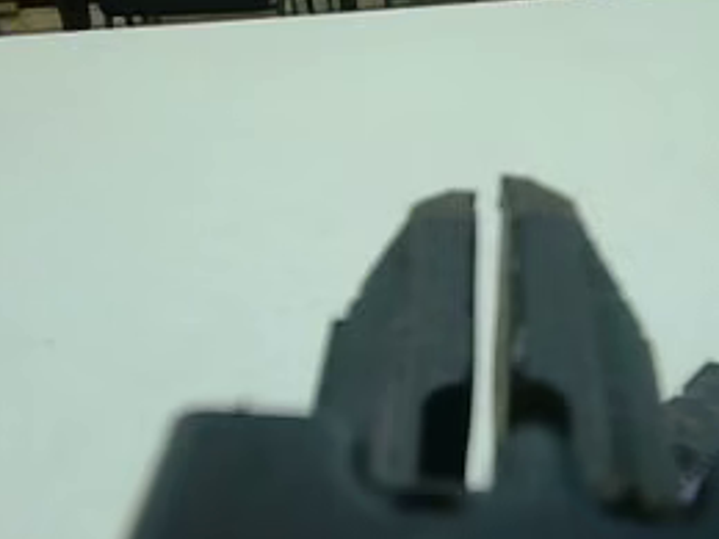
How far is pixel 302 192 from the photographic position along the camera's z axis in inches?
14.64

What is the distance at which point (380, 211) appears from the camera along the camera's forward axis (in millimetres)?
346

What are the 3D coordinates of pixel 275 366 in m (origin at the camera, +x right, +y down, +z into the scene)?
(-0.026, 0.030, 0.259)

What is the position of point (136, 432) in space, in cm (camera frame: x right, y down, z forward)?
(-6.2, 4.6, 24.0)

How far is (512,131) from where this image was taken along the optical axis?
0.411 m

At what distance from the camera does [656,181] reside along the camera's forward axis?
348 millimetres

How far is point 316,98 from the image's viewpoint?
483mm

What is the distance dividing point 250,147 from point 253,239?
4.04 inches

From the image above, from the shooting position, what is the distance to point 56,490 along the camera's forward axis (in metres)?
0.223

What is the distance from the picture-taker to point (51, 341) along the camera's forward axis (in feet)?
0.936

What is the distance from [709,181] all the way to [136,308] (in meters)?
0.240

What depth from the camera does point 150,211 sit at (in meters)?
0.368

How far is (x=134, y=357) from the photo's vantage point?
27.3cm

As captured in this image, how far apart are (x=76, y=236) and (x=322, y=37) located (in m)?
0.305

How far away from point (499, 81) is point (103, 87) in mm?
243

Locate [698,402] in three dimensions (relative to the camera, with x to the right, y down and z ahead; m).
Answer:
(0.079, 0.031, 0.181)
